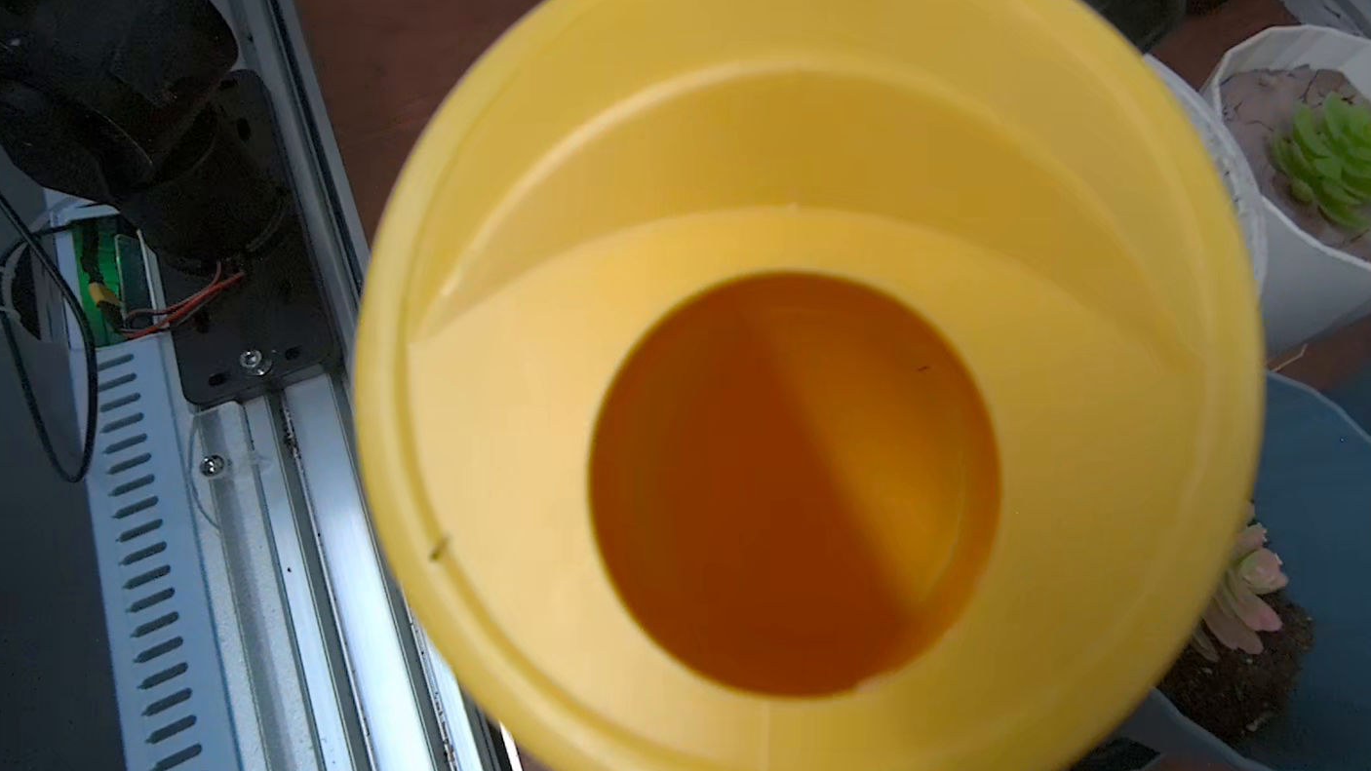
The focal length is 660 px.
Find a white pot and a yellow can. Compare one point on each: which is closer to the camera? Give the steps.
White pot: pixel (1324, 288), depth ≈ 29.4 cm
Yellow can: pixel (726, 202), depth ≈ 6.0 cm
Depths: 6.0 < 29.4
Closer to the camera: yellow can
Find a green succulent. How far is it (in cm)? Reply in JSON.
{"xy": [1344, 157], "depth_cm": 29.7}
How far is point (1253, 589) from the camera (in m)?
0.248
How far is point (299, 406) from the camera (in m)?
0.328
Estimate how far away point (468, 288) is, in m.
0.062
